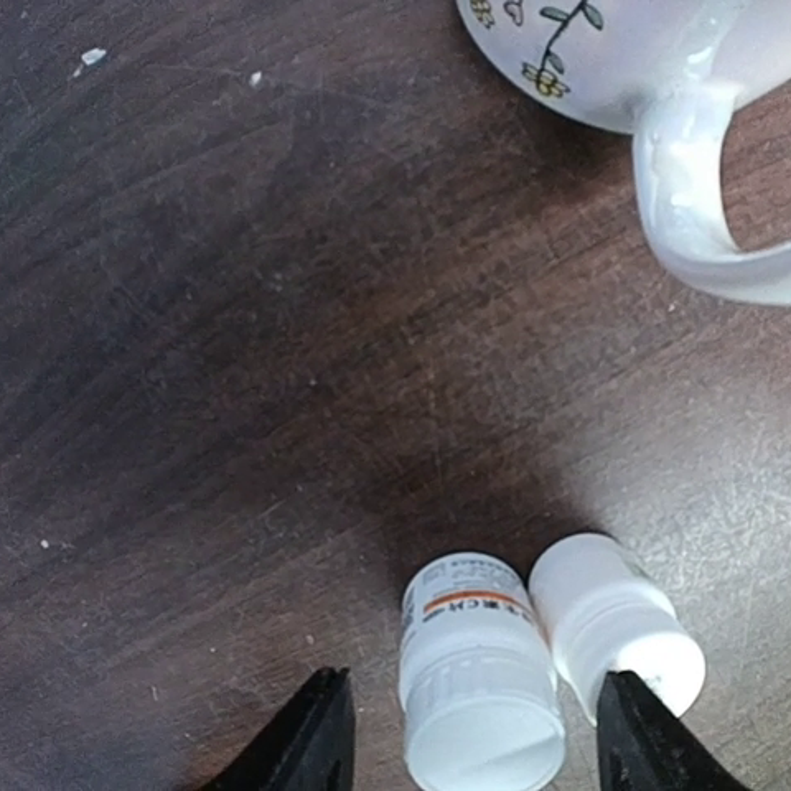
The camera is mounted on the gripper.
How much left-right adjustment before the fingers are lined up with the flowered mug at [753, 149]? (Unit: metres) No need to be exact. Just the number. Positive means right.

0.08

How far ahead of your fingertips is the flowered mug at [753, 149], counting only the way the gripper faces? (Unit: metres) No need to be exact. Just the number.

0.09

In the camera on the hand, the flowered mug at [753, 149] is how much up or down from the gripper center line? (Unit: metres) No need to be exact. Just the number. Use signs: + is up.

0.10

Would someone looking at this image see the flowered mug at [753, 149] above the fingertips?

yes

